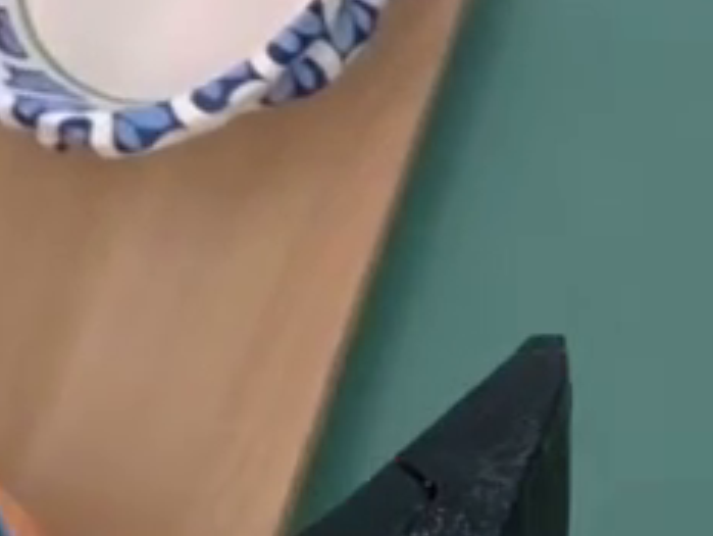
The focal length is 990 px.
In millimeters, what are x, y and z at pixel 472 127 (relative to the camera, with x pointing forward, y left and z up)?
(404, -48, 58)

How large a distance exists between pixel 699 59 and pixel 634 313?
0.113 m

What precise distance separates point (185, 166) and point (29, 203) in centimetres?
5.8

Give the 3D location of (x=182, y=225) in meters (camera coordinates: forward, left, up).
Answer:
(0.374, 0.059, 0.016)

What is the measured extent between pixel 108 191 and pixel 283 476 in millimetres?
125

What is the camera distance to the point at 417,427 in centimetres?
37.3

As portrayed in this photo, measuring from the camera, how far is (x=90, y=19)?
1.258ft

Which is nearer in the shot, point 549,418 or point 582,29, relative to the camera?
point 549,418

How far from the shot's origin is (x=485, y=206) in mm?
392

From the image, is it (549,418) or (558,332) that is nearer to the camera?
(549,418)

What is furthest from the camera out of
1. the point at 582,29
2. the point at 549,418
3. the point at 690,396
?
the point at 582,29

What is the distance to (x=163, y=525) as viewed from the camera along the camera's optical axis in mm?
344

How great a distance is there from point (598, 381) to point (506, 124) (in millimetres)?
112

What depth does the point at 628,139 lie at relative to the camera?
0.385 meters

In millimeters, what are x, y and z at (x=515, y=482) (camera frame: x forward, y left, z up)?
(71, -12, -15)

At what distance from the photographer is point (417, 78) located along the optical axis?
36.5 centimetres

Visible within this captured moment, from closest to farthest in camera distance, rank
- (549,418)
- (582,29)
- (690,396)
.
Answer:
(549,418) < (690,396) < (582,29)

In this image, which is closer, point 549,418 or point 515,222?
point 549,418

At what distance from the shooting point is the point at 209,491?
34.3cm

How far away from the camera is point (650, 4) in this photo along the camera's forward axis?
40.2cm

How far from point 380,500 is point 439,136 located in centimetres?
34.5

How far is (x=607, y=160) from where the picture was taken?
38.5 centimetres

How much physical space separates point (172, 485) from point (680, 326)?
0.185 meters
